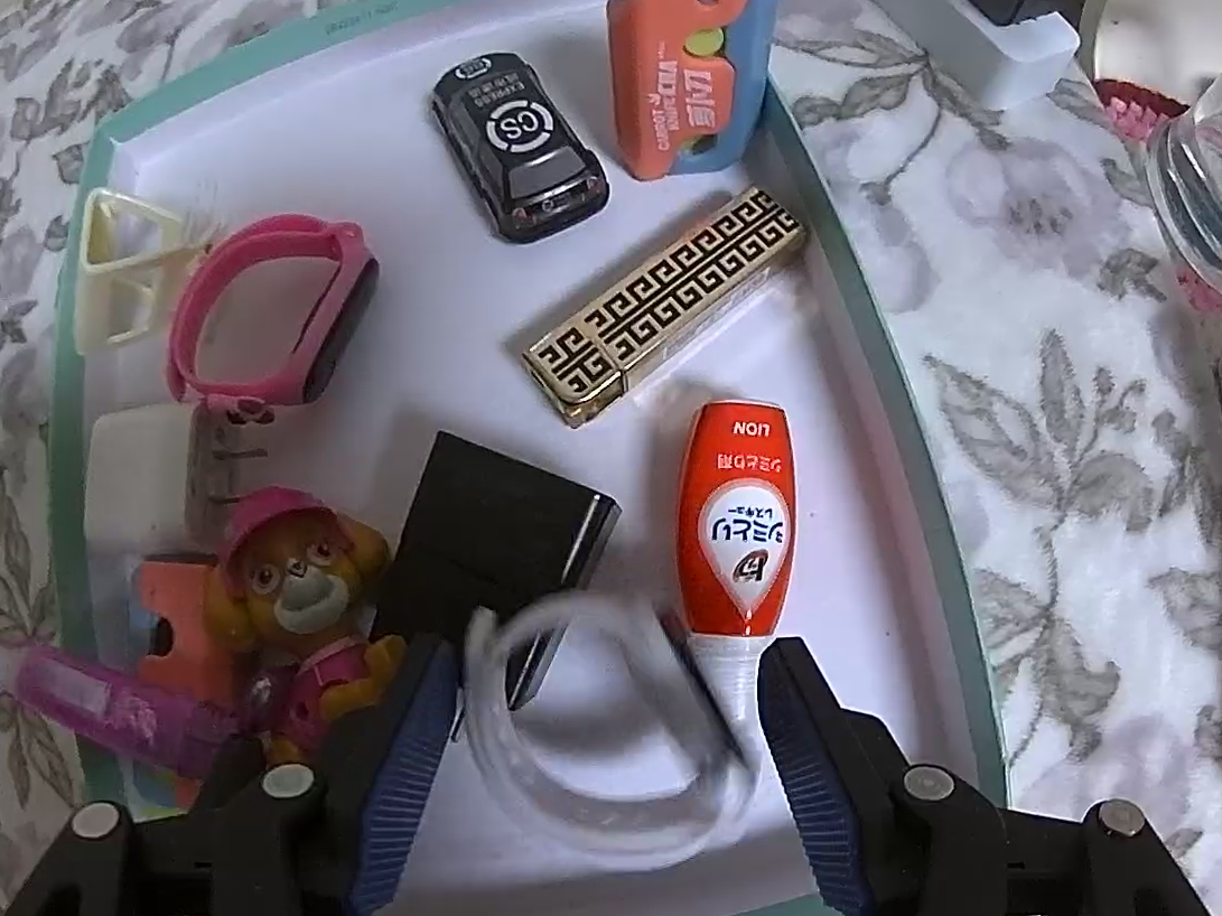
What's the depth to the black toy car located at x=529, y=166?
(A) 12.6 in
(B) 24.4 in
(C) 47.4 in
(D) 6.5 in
D
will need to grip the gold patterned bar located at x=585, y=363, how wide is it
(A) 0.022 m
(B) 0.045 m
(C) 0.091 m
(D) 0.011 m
A
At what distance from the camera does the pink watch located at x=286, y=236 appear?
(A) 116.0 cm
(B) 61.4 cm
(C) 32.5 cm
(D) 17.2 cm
D
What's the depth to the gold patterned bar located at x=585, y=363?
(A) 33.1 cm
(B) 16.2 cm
B
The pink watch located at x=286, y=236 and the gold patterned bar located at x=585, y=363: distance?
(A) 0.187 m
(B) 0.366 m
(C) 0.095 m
C
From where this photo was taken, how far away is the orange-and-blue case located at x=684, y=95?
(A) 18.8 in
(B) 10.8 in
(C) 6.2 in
C
